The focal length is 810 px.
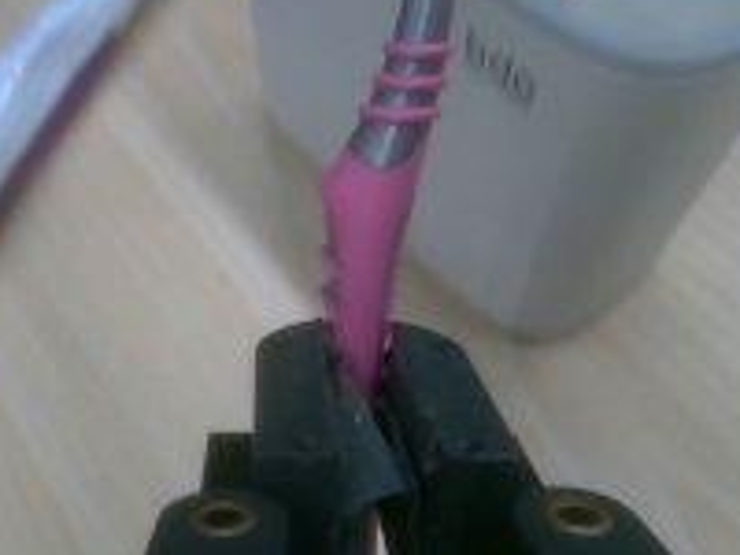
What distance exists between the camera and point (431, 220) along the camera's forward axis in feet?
0.807

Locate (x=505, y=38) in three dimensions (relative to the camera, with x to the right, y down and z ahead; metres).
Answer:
(0.028, -0.050, 0.177)

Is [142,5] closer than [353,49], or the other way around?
[353,49]

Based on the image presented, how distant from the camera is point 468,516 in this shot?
0.243ft

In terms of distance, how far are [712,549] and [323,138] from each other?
0.168 m

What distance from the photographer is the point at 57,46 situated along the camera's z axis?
0.939ft

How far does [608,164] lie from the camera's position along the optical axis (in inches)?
7.31

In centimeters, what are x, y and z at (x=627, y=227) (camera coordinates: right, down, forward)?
(6.4, -1.2, 21.2)

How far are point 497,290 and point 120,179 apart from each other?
0.138 metres

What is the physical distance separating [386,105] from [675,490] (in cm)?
18.5

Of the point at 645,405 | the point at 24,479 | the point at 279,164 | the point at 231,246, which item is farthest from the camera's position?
the point at 279,164

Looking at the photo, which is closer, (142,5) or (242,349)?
(242,349)

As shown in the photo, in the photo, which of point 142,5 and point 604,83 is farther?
point 142,5

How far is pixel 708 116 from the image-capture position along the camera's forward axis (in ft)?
0.593

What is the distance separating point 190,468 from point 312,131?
0.118 metres

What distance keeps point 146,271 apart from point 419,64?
0.633 feet

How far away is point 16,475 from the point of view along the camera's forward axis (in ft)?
0.727

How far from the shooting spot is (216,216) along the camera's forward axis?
275mm

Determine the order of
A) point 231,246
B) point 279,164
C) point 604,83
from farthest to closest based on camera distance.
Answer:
point 279,164 > point 231,246 > point 604,83

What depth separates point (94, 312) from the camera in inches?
9.91

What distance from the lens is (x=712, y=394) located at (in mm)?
249

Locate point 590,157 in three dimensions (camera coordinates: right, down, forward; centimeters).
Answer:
(4.7, -2.6, 18.4)
